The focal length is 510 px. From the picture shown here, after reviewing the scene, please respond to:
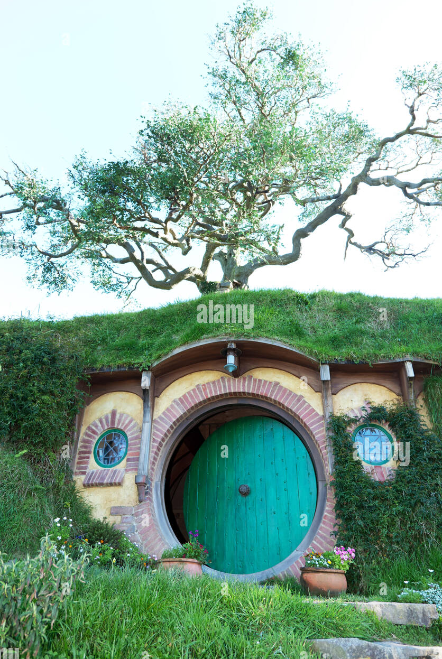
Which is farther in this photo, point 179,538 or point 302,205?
point 302,205

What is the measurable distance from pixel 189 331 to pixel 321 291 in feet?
7.52

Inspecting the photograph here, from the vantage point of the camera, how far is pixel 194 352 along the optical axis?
294 inches

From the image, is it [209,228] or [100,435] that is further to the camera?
[209,228]

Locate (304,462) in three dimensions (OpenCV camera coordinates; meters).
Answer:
(1.24, 1.97, 7.48)

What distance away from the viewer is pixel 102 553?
6237mm

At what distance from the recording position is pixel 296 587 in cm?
592

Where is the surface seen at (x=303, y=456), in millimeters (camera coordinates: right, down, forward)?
(1228, 1892, 7530)

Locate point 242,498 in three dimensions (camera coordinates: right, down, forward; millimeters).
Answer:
(332, 2550, 7661)

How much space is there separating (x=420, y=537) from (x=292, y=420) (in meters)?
2.24

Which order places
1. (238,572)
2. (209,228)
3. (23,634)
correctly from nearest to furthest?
(23,634)
(238,572)
(209,228)

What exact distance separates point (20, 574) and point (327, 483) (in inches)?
167

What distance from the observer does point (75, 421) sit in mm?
7699

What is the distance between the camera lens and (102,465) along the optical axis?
741cm

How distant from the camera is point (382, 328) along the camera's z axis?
7651 mm

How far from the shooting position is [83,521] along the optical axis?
6.72 m

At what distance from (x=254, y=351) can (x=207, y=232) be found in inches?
140

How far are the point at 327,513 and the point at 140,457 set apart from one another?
2.64 metres

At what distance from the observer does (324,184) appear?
12018 millimetres

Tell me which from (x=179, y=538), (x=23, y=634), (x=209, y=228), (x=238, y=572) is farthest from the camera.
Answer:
(x=209, y=228)

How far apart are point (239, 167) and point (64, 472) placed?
6.37m

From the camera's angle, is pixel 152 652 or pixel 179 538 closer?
pixel 152 652

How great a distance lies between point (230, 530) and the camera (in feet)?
24.7
